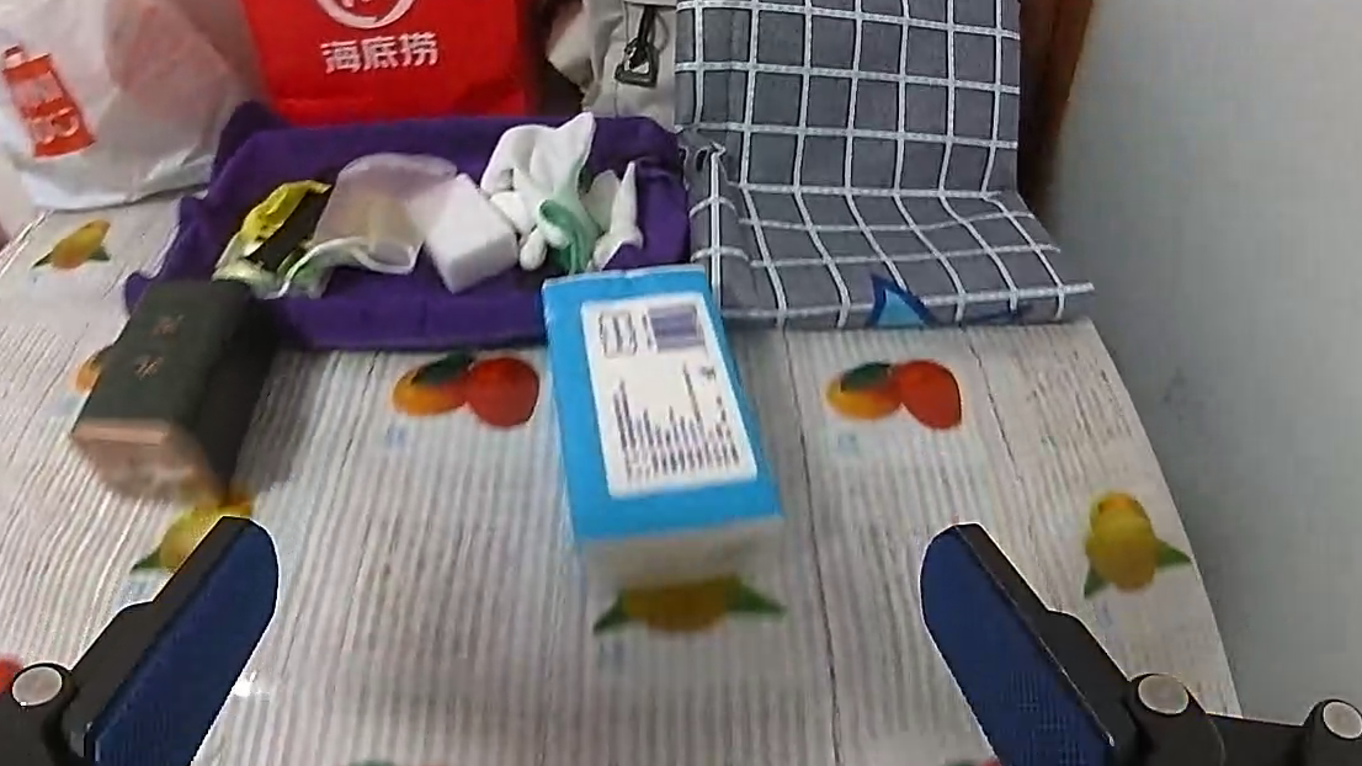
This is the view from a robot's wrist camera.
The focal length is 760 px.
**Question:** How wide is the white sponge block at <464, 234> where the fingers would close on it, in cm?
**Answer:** 5.4 centimeters

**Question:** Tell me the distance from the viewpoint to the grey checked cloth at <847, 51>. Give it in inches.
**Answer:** 19.4 inches

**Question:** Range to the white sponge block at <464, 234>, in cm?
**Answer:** 47.8 centimeters

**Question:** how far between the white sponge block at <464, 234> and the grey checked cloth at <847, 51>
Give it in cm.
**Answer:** 29.3 centimeters

